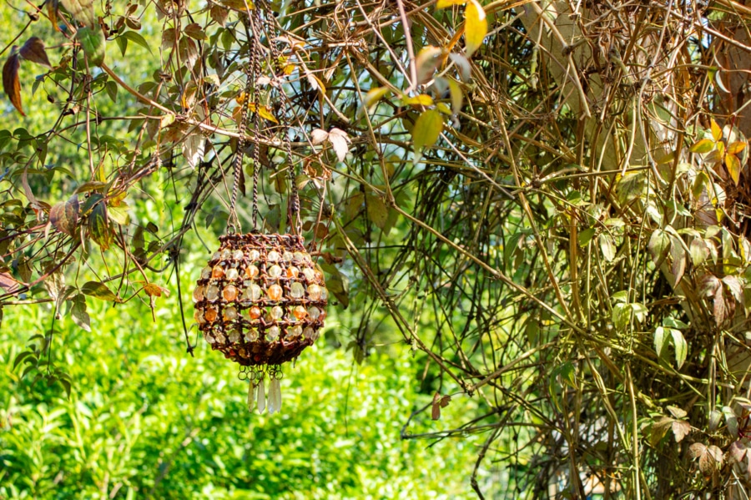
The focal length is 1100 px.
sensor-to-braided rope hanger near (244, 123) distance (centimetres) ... 107
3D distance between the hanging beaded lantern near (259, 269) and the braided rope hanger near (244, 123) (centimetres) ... 15
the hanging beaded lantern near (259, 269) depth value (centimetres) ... 102
